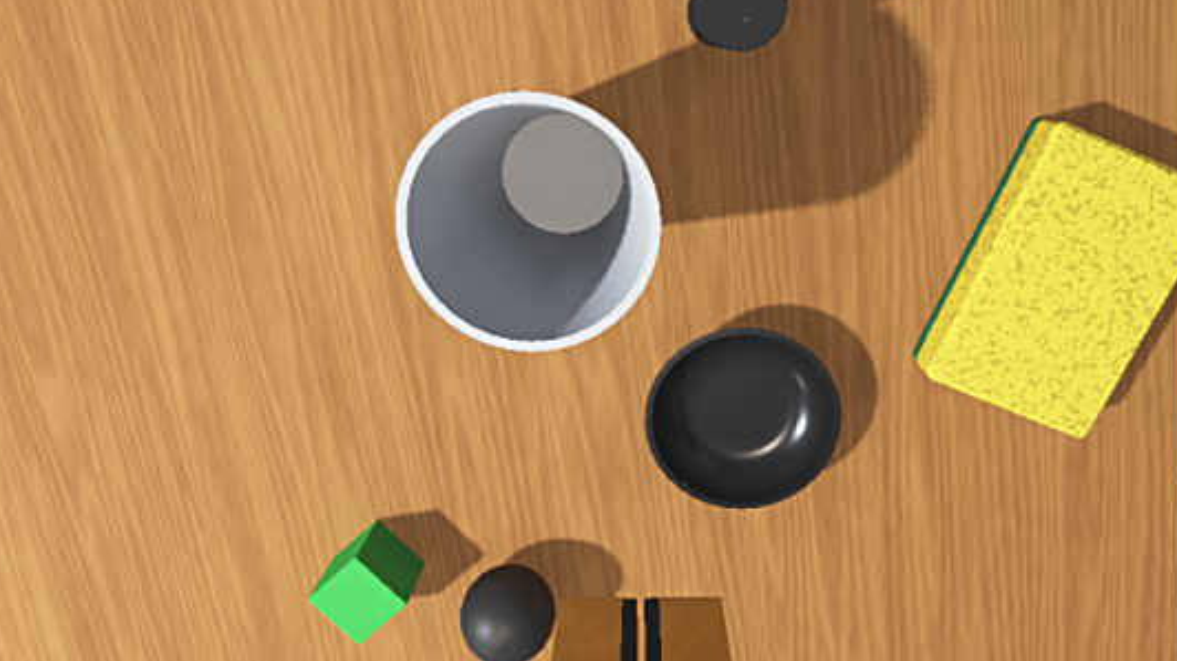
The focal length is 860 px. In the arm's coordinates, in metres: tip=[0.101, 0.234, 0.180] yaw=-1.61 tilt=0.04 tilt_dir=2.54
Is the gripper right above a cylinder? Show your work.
Cylinder: at (737, 5)
Where the gripper would land: (650, 249)
Offset right in the image ≈ 0.027 m
Offset up in the image ≈ 0.099 m
Image right, in the arm's axes = (cos(yaw), sin(yaw)) = (cos(-1.61), sin(-1.61)) = (-0.039, -0.999)
Image up, in the arm's axes = (-sin(yaw), cos(yaw)) = (0.999, -0.039)
Move = offset right × image right + offset up × image up = 0.027 × (-0.039, -0.999) + 0.099 × (0.999, -0.039) = (0.098, -0.031) m
New position = tip + move = (0.101, 0.234) + (0.098, -0.031) = (0.199, 0.203) m
Length of the move = √(0.098² + (-0.031)²) = 0.103 m
Lined up (within 0.02 m)? 0.103 ≥ 0.02, so no
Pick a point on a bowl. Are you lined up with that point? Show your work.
Bowl: at (742, 418)
Where the gripper would land: (650, 249)
Offset right in the image ≈ 0.040 m
Offset up in the image ≈ -0.076 m
Image right, in the arm's axes = (cos(yaw), sin(yaw)) = (cos(-1.61), sin(-1.61)) = (-0.039, -0.999)
Image up, in the arm's axes = (-sin(yaw), cos(yaw)) = (0.999, -0.039)
Move = offset right × image right + offset up × image up = 0.040 × (-0.039, -0.999) + (-0.076) × (0.999, -0.039) = (-0.077, -0.037) m
New position = tip + move = (0.101, 0.234) + (-0.077, -0.037) = (0.024, 0.197) m
Length of the move = √((-0.077)² + (-0.037)²) = 0.085 m
Lined up (within 0.02 m)? 0.085 ≥ 0.02, so no
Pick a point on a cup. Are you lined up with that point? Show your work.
Cup: at (527, 222)
Where the gripper would land: (650, 249)
Offset right in the image ≈ -0.052 m
Offset up in the image ≈ 0.014 m
Image right, in the arm's axes = (cos(yaw), sin(yaw)) = (cos(-1.61), sin(-1.61)) = (-0.039, -0.999)
Image up, in the arm's axes = (-sin(yaw), cos(yaw)) = (0.999, -0.039)
Move = offset right × image right + offset up × image up = -0.052 × (-0.039, -0.999) + 0.014 × (0.999, -0.039) = (0.016, 0.051) m
New position = tip + move = (0.101, 0.234) + (0.016, 0.051) = (0.117, 0.285) m
Length of the move = √(0.016² + 0.051²) = 0.053 m
Lined up (within 0.02 m)? 0.053 ≥ 0.02, so no
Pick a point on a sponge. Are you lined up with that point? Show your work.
Sponge: at (1065, 275)
Where the gripper would land: (650, 249)
Offset right in the image ≈ 0.165 m
Offset up in the image ≈ -0.005 m
Image right, in the arm's axes = (cos(yaw), sin(yaw)) = (cos(-1.61), sin(-1.61)) = (-0.039, -0.999)
Image up, in the arm's axes = (-sin(yaw), cos(yaw)) = (0.999, -0.039)
Move = offset right × image right + offset up × image up = 0.165 × (-0.039, -0.999) + (-0.005) × (0.999, -0.039) = (-0.011, -0.165) m
New position = tip + move = (0.101, 0.234) + (-0.011, -0.165) = (0.090, 0.069) m
Length of the move = √((-0.011)² + (-0.165)²) = 0.165 m
Lined up (within 0.02 m)? 0.165 ≥ 0.02, so no
